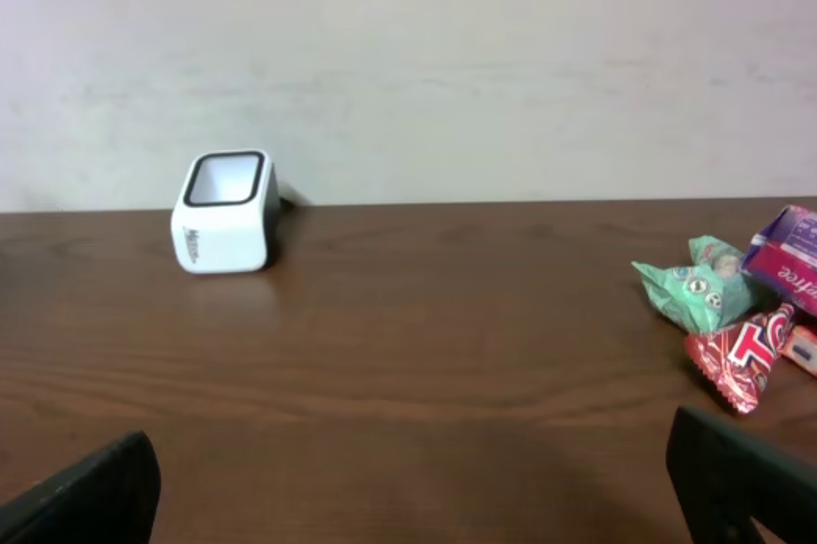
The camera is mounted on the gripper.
Q: from the fingertips, is the teal packet at x=703, y=285 under 0.79 m away
Reply YES or NO.
A: YES
Q: Which side of the fingers is the red packet at x=745, y=358 on, and how far over in m?
A: right: 0.209
